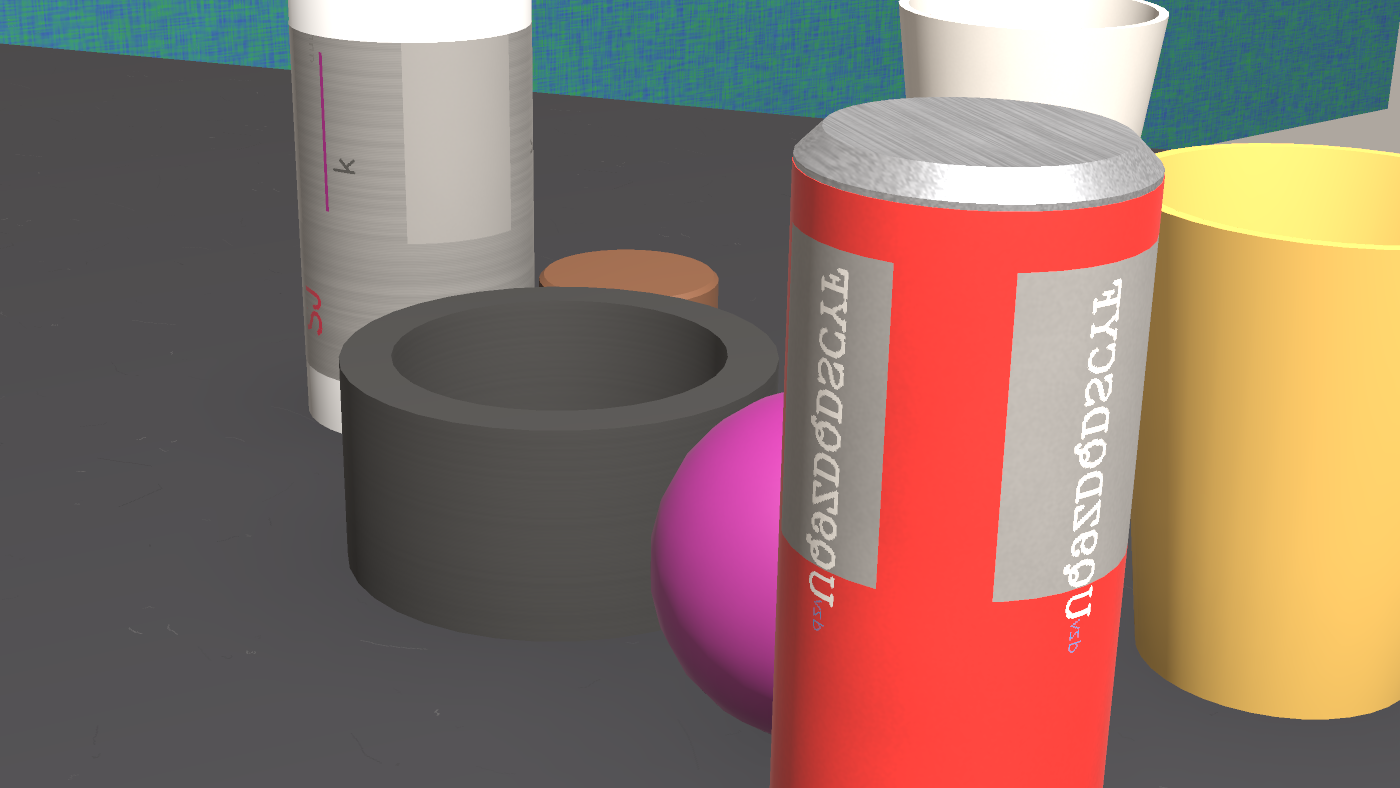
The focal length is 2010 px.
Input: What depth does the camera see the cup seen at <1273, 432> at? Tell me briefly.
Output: Somewhere near 37.6 centimetres.
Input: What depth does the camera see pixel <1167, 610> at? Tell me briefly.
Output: Somewhere near 40.9 centimetres.
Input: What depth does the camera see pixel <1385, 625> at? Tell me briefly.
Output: Somewhere near 39.4 centimetres.
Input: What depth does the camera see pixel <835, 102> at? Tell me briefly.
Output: Somewhere near 423.1 centimetres.
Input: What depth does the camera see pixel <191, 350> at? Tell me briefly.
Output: Somewhere near 59.8 centimetres.
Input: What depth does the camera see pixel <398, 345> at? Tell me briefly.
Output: Somewhere near 46.2 centimetres.
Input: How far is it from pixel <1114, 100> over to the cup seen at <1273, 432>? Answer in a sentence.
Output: It comes to 24.6 centimetres.
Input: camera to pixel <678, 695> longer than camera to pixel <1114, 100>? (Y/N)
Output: N
